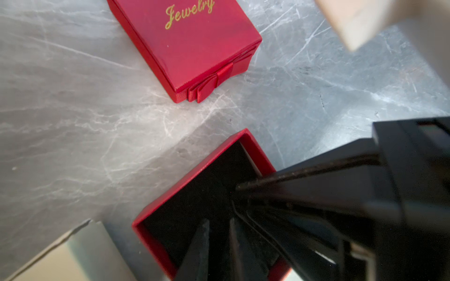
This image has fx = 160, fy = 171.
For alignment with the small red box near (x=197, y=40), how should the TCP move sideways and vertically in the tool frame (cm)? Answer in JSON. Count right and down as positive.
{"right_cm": -1.6, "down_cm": -9.5}

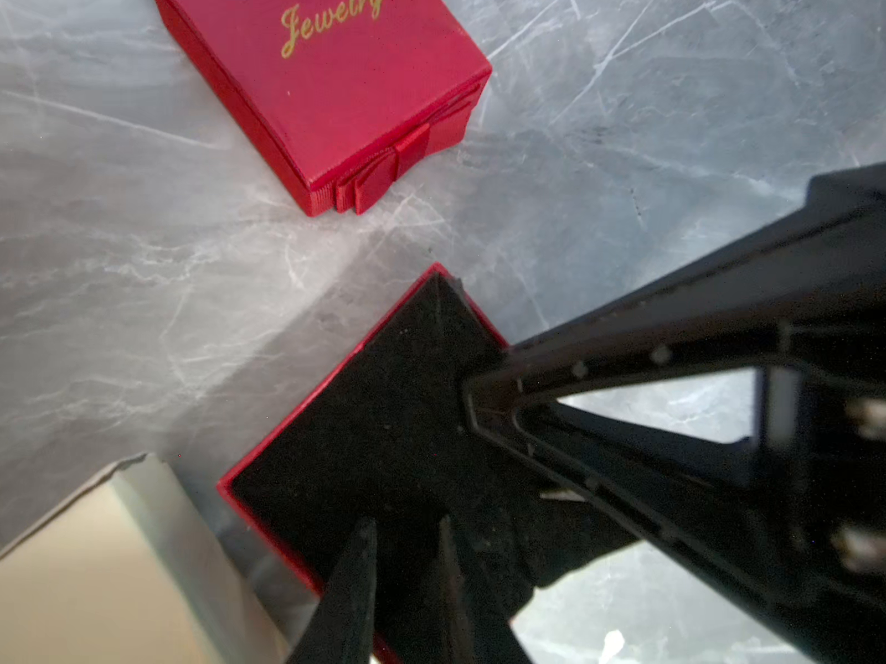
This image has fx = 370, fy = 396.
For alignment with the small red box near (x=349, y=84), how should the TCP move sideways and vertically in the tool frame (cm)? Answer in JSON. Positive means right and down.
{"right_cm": -2.0, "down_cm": -9.9}

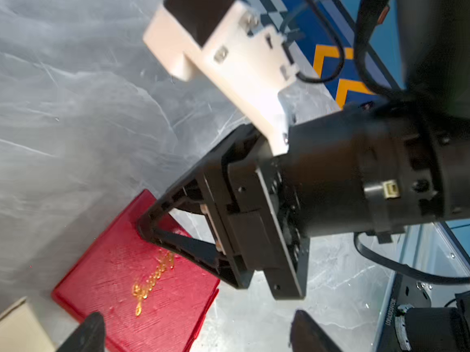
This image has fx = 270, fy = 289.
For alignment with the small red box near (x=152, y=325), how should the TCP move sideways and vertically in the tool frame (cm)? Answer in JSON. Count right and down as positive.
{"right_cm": -3.0, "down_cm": 7.0}

